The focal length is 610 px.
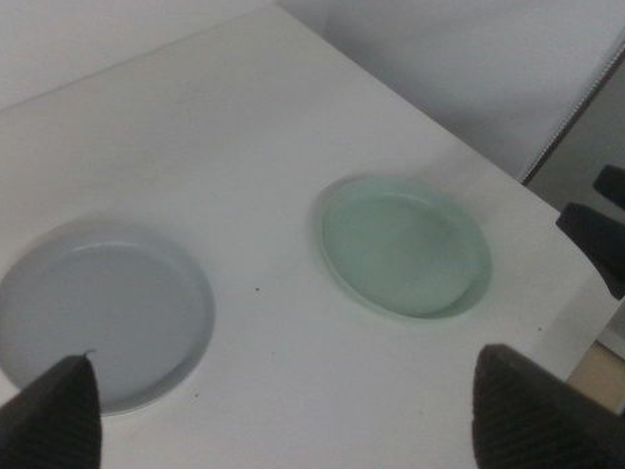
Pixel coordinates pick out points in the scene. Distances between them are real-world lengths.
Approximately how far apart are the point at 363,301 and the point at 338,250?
6.5 cm

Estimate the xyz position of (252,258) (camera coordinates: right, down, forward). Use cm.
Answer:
(-6.0, 2.4, 61.0)

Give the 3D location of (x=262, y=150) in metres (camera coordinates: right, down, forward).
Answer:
(-0.057, -0.097, 0.707)

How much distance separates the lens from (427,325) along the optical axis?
60.5 cm

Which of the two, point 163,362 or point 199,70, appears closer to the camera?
point 163,362

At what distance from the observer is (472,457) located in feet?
1.753

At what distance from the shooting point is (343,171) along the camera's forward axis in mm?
714

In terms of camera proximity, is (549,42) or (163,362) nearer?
(163,362)

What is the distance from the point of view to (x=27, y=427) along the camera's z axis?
0.086 meters

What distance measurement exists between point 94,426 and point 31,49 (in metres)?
0.628

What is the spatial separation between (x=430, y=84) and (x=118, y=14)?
49.2 cm

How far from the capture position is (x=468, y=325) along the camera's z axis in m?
0.620

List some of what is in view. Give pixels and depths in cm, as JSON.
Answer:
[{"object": "thin pale slanted strip", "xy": [612, 63], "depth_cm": 77.6}]

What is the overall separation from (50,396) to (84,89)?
67.8cm

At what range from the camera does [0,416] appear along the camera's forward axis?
89 mm

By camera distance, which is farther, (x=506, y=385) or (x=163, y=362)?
(x=163, y=362)

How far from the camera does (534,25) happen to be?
2.691ft

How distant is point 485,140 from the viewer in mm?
953
